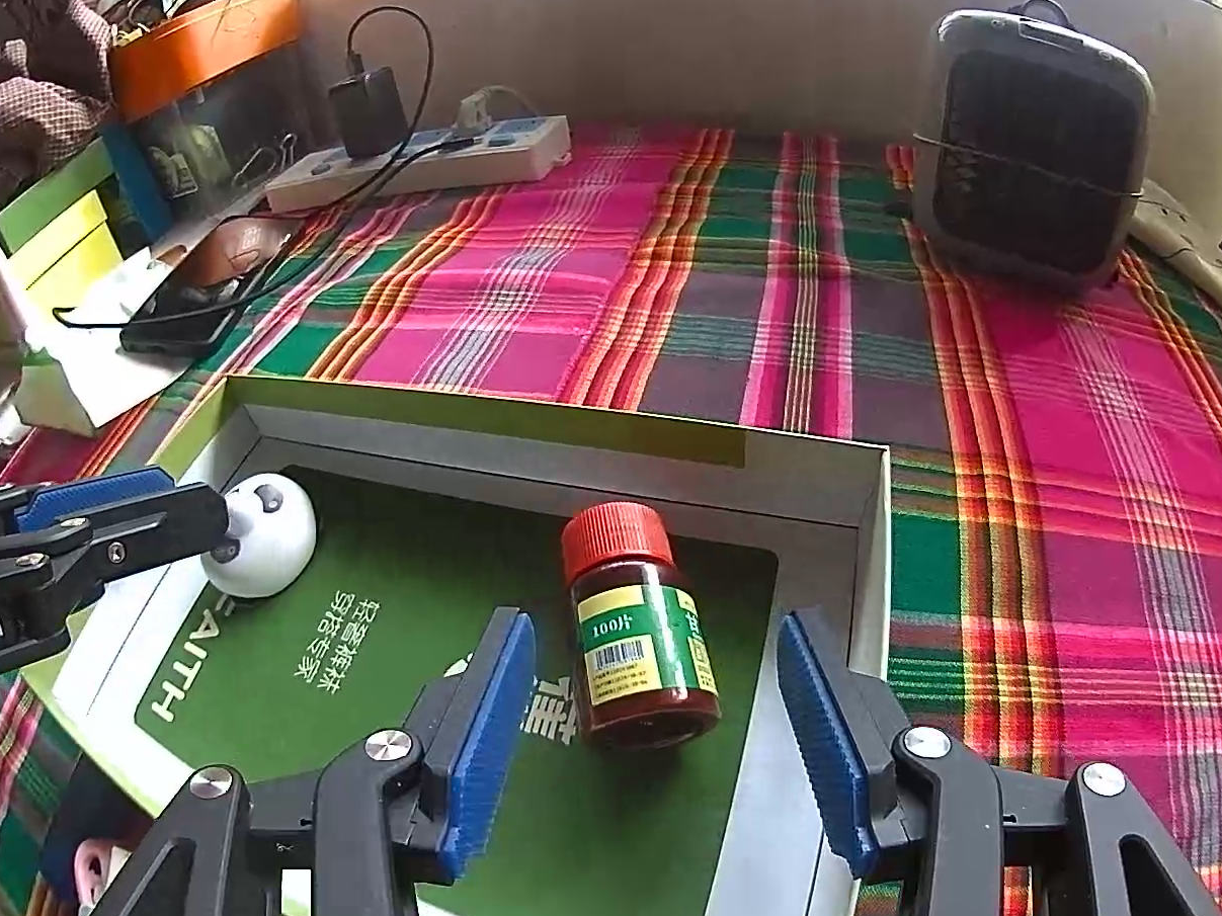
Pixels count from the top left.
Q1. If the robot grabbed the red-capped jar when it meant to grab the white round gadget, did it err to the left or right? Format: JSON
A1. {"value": "right"}

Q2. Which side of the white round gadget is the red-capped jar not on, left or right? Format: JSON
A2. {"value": "left"}

